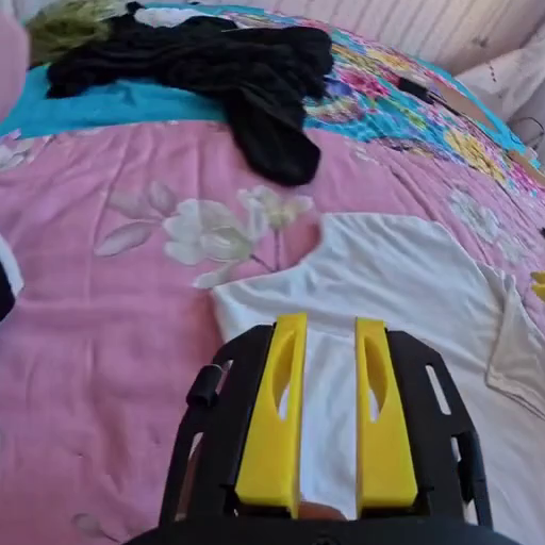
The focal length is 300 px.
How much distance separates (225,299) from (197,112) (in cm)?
31.5

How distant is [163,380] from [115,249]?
122 millimetres

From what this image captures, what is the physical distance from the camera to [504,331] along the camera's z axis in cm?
30.4

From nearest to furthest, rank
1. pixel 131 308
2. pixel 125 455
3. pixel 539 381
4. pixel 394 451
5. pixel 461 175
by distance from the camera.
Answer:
pixel 394 451, pixel 125 455, pixel 131 308, pixel 539 381, pixel 461 175

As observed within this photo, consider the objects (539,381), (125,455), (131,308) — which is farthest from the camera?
(539,381)

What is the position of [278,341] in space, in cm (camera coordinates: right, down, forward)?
(0.2, 2.4, 10.2)

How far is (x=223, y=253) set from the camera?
0.272 m

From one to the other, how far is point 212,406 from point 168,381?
13.5 cm

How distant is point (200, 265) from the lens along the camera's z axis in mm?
259

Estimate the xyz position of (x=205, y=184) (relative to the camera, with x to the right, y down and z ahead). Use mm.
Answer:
(-73, -94, 319)

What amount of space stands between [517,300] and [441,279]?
0.531ft

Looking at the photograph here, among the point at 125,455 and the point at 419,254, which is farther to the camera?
the point at 419,254

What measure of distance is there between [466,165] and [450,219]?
289 mm

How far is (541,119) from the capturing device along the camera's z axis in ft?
3.918

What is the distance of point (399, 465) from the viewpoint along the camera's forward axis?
56 millimetres

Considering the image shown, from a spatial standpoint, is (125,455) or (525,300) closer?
(125,455)

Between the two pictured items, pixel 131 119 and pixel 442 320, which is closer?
pixel 442 320

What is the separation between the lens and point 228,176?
0.335 meters

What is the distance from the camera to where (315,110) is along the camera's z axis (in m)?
0.513

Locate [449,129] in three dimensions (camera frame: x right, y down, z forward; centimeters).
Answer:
(45.4, -40.9, 67.4)

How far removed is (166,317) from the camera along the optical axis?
0.739 feet

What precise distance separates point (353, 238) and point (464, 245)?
0.631 ft

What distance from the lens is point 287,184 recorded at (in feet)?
1.133
